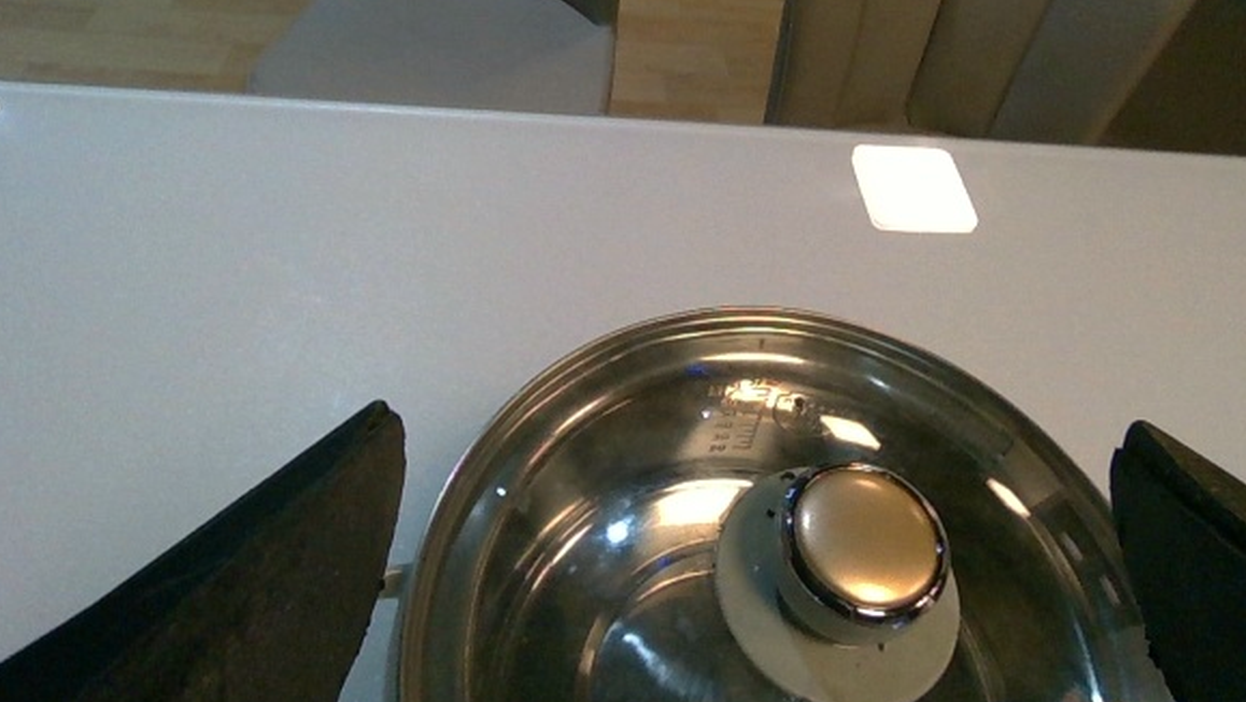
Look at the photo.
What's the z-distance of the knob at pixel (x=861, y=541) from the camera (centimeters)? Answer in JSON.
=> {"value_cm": 22}
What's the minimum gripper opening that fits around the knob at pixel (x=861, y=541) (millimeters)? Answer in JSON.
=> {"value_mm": 43}
